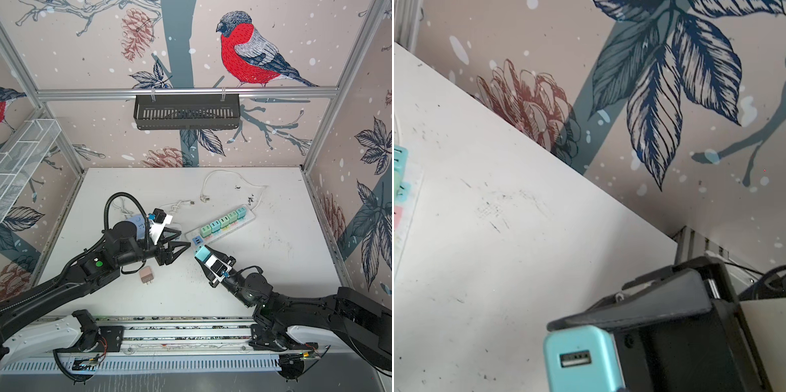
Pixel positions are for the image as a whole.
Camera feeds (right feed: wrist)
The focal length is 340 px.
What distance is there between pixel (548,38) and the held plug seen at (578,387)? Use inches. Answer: 24.3 inches
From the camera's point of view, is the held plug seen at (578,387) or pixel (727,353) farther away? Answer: pixel (727,353)
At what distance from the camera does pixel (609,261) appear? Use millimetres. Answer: 543 millimetres
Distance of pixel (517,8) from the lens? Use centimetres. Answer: 63.4 centimetres
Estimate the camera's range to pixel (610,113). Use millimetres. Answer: 676 millimetres
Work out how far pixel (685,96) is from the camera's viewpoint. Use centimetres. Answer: 62.9 centimetres
